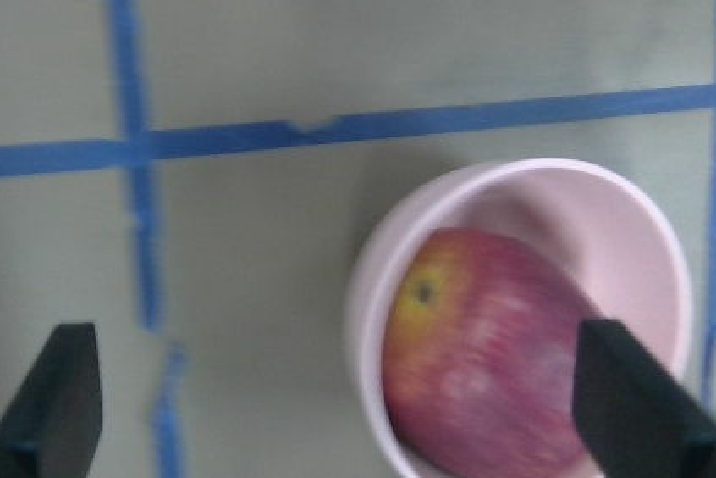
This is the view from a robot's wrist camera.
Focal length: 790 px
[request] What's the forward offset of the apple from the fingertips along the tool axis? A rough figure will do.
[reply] 8 centimetres
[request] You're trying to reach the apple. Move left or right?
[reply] Right
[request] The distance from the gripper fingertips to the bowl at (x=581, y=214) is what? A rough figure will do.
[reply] 16 centimetres
